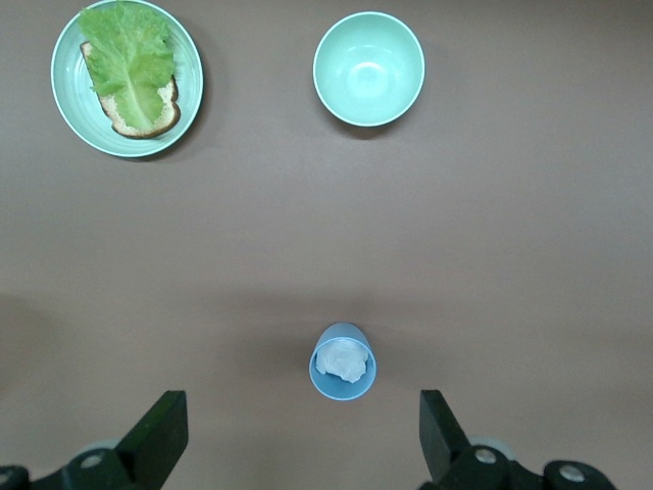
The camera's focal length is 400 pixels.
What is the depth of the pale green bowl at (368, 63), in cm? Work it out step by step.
Real size ≈ 13.7 cm
Edge pixels: (313, 68), (424, 68)
Size in pixels = 424 - 313 = 111 px
Distance = focal length × real size / size in pixels = 400 × 13.7 / 111 = 49.4 cm
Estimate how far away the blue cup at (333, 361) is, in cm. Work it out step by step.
Real size ≈ 8.4 cm
Edge pixels: (310, 361), (375, 361)
Size in pixels = 375 - 310 = 65 px
Distance = focal length × real size / size in pixels = 400 × 8.4 / 65 = 51.7 cm
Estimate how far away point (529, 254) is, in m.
0.550
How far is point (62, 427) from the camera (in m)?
0.596
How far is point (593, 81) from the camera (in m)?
0.523
